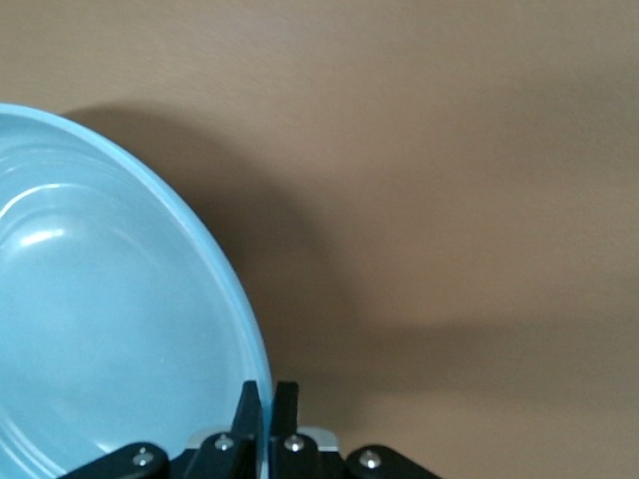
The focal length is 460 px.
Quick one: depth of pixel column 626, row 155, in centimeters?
~13.9 centimeters.
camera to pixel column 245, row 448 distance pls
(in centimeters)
~11.6 centimeters.
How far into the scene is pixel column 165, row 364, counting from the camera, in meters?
~0.199 meters.
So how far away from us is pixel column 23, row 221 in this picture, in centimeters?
~18.9 centimeters.
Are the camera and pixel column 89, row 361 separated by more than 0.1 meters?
Yes.
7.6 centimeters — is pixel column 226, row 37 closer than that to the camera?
No.
